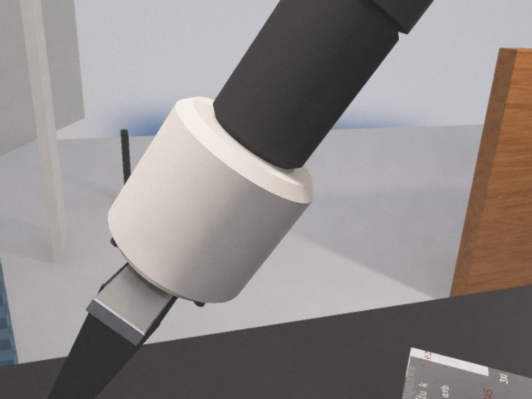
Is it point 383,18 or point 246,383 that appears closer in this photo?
point 383,18

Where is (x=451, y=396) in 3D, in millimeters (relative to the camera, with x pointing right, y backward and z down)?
(157, -419, 167)

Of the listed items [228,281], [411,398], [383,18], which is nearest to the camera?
[383,18]

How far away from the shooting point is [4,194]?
303.2 cm

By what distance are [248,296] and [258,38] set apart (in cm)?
196.0

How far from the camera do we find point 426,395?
1.377 ft

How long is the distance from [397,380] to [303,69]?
476 mm

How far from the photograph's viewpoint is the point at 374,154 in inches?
165.66

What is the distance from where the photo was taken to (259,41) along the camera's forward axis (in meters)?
0.165

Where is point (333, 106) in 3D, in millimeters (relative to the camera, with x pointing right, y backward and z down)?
(23, -166, -31)

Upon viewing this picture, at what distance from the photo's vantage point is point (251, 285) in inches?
84.74

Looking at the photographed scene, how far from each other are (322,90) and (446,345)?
53.5cm

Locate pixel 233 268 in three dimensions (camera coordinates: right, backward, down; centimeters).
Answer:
(-1.2, -17.7, 2.4)

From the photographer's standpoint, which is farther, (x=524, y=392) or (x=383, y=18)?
(x=524, y=392)

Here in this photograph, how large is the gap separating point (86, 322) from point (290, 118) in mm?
106

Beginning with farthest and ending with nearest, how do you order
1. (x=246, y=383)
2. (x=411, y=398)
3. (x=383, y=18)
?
(x=246, y=383) → (x=411, y=398) → (x=383, y=18)

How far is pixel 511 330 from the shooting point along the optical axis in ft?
2.102

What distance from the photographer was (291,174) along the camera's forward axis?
179mm

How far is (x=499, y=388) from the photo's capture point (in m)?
0.431

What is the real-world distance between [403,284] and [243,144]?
7.118 feet

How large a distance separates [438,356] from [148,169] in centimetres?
39.1

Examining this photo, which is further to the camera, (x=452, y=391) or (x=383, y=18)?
(x=452, y=391)

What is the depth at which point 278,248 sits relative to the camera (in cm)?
249.7
